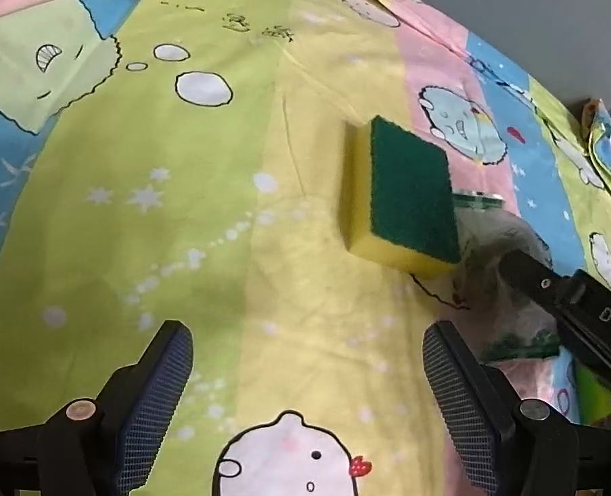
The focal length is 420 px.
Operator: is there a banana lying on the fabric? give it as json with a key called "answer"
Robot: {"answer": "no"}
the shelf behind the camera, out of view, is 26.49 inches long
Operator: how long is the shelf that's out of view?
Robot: the shelf is 26.49 inches long.
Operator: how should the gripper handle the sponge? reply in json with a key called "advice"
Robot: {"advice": "close the jaws gently on its sides, since it's soft and squashes easily"}
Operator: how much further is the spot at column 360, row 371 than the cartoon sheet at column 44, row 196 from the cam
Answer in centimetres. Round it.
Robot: 3 centimeters.
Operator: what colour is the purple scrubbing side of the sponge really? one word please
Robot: green
